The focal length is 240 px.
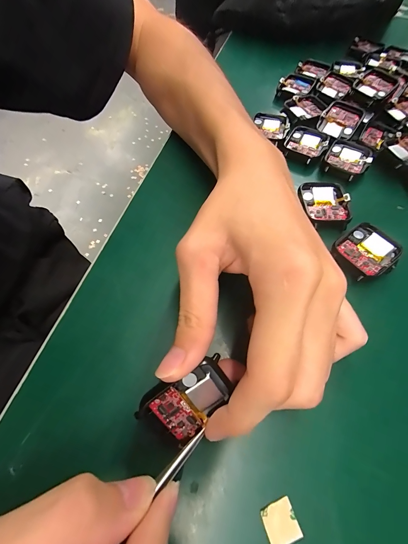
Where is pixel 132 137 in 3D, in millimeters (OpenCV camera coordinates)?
(-438, -826, 1492)

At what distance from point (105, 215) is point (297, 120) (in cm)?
107.4

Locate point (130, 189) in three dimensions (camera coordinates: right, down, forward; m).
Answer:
(-0.371, -0.417, 1.231)

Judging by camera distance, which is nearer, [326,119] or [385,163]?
[385,163]

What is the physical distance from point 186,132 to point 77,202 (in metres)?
1.150

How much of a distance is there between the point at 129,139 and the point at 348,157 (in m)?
1.557

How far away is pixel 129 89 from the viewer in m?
1.550

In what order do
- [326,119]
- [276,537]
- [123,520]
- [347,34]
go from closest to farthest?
[123,520] < [276,537] < [326,119] < [347,34]

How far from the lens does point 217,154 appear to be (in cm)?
16.6

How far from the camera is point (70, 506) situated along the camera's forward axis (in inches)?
3.16

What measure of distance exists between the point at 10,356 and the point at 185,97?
296 mm

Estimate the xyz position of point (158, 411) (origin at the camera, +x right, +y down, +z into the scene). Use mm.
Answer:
(-22, 69, 119)

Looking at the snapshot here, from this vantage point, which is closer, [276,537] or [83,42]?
[276,537]

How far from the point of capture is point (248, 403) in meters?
0.102

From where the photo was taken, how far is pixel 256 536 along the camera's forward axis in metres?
0.111

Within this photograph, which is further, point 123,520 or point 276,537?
point 276,537

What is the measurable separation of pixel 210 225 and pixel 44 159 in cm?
164.7

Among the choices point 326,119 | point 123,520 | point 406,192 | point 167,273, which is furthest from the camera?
point 326,119

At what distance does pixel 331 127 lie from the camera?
0.249 m

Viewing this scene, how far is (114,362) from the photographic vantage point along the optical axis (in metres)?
0.150

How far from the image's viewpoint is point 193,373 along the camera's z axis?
0.388ft

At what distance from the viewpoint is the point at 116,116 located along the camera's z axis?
1.587m

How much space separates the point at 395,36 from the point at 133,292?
0.607m
